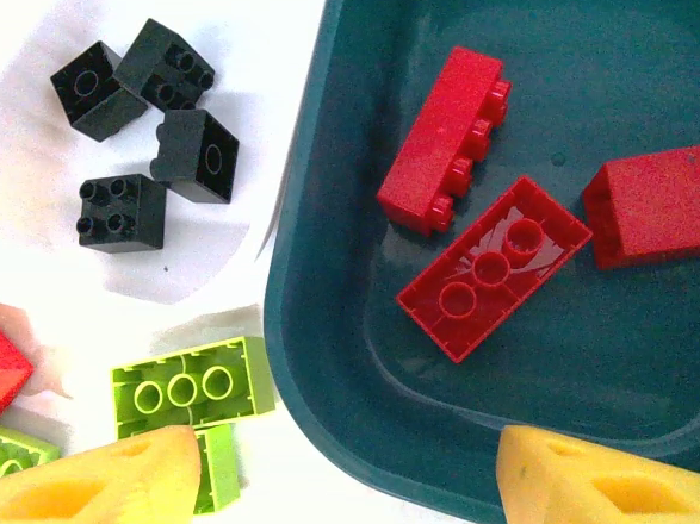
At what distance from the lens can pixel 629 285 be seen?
17.2 cm

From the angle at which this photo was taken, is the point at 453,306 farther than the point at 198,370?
No

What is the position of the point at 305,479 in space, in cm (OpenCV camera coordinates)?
(-1.8, 8.9, 19.0)

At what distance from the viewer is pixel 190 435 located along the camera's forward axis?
0.087m

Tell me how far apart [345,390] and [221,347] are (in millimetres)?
59

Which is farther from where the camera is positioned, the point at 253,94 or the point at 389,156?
the point at 253,94

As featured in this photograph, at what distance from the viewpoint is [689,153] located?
5.80 inches

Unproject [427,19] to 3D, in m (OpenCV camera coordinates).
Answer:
(0.034, -0.107, 0.208)

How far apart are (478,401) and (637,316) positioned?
65 millimetres

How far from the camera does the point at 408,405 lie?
0.178m

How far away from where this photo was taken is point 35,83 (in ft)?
0.737

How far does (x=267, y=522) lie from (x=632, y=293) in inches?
6.66

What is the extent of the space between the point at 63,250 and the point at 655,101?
0.271 meters

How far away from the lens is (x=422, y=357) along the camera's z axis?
18.4 centimetres

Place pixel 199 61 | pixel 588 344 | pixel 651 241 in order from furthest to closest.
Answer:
1. pixel 199 61
2. pixel 588 344
3. pixel 651 241

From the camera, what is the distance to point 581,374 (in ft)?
0.558

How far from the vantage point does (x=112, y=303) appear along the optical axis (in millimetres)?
156

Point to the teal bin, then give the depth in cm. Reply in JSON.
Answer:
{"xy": [310, 280], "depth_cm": 14.9}
